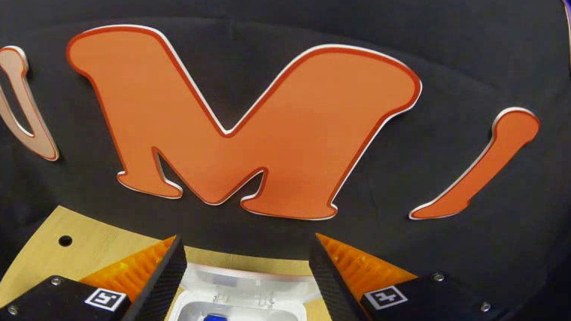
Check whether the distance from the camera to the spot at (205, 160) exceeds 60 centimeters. No
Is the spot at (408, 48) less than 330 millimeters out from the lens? Yes
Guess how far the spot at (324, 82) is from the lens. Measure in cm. About 19.3 centimeters
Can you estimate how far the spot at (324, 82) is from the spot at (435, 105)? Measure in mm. About 129 millimeters
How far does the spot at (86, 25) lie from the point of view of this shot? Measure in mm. About 131 millimeters
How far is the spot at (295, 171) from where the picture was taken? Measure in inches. About 10.8 inches
